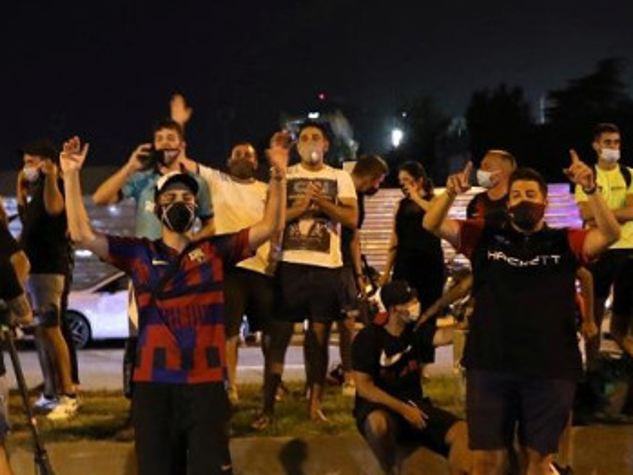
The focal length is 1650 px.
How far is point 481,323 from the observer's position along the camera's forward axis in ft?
28.5

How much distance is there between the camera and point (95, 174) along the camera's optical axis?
33254 millimetres

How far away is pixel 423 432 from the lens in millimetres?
10499

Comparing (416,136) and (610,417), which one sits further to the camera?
(416,136)

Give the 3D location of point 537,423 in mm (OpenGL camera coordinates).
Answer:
(1142, -960, -8585)

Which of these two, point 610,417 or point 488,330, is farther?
point 610,417

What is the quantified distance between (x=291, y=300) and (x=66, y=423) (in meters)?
1.91

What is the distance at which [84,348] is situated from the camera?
74.2 feet

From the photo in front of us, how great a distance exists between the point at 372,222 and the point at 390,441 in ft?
54.5

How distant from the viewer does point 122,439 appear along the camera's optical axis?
1184 centimetres

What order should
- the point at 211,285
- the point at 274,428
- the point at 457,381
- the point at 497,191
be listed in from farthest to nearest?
the point at 457,381, the point at 274,428, the point at 497,191, the point at 211,285

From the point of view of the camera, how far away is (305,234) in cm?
1250

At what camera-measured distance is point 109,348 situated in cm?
2295

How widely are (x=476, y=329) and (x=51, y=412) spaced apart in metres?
4.83

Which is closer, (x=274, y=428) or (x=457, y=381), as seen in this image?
(x=274, y=428)

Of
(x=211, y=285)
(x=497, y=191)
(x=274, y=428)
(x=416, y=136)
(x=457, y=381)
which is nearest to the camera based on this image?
(x=211, y=285)

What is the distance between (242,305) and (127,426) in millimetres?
1245

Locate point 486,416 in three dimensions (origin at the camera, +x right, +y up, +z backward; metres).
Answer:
(0.89, -0.93, -8.64)

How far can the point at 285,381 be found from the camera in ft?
51.2

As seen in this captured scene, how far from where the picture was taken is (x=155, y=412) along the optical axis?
824cm

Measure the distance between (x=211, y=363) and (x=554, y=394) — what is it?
1.78m

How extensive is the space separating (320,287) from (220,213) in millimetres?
1241

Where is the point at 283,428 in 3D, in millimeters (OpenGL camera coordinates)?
(-242, -1416, -12250)
